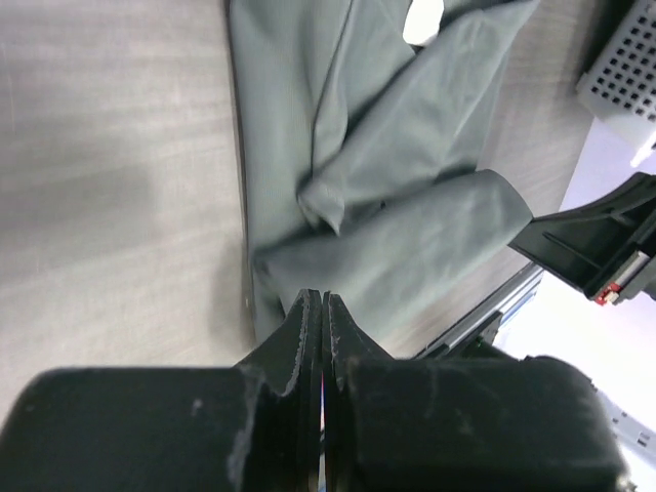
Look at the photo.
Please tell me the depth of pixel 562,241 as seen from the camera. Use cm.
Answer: 32.4 cm from the camera.
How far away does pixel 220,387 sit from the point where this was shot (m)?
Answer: 0.033 m or so.
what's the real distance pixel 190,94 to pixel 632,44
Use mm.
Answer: That's roughly 488 mm.
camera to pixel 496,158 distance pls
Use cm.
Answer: About 39.5 cm from the camera.
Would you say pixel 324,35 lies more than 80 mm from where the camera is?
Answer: Yes
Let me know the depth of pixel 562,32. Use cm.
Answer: It's about 38.8 cm away.
